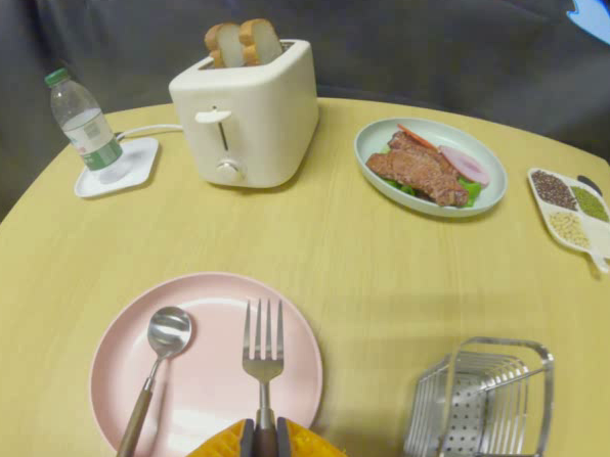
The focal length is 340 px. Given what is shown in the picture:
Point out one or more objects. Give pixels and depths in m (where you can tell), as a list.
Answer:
- fork (262, 346)
- desk (366, 259): 0.338 m

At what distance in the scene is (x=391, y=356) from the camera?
26.5cm

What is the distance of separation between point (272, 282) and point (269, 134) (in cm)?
17.9

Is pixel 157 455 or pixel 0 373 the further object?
pixel 0 373

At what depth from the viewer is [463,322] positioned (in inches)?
11.16

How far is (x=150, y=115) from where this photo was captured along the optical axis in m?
0.618

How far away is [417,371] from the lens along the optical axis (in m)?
0.253

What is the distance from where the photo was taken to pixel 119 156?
447mm

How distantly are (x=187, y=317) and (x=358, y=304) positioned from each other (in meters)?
0.159

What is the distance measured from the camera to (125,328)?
0.866ft

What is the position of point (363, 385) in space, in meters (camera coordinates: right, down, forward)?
(0.052, 0.147, 0.246)

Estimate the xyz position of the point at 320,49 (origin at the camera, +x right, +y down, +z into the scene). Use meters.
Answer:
(0.043, -0.430, 0.598)

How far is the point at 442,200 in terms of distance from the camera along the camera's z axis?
1.110ft

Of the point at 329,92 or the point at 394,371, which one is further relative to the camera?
the point at 329,92

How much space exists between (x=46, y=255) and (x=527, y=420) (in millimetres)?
611

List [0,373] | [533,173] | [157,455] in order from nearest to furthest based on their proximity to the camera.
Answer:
[157,455]
[0,373]
[533,173]

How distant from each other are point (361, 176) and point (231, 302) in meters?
0.250

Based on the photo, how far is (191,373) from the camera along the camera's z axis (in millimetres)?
251
